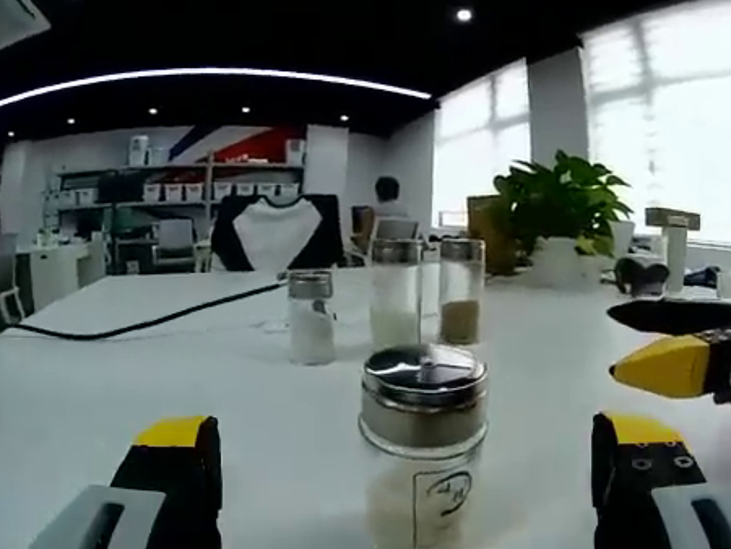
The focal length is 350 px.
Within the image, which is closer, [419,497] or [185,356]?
[419,497]

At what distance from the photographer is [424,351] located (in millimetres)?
124

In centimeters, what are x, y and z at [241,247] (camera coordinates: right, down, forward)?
(-43.2, -9.0, 112.6)

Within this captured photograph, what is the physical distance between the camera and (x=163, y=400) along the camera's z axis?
0.759 ft

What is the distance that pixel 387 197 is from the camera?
9.435 feet

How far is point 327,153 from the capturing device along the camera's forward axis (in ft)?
16.777

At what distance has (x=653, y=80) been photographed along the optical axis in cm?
144.6

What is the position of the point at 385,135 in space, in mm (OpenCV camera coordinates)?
(305, -2377, 5513)

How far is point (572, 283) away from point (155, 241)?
4.789 meters

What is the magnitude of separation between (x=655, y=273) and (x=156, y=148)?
5660 millimetres

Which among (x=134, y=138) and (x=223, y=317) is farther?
(x=134, y=138)

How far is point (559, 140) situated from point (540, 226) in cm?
217.0

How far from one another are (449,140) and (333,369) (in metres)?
4.163

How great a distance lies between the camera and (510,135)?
9.711 ft

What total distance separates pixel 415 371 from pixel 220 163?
17.266ft

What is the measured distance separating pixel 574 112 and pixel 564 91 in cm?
23.8

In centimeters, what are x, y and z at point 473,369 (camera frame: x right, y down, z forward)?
(3.6, 3.2, 10.8)

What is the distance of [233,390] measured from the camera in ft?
0.873

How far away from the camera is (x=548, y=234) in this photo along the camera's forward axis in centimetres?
79.8

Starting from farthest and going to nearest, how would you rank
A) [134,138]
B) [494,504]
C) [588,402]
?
[134,138] → [588,402] → [494,504]

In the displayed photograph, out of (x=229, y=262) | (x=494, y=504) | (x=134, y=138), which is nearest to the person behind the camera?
(x=494, y=504)

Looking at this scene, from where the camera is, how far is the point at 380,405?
101mm

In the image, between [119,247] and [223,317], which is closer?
[223,317]
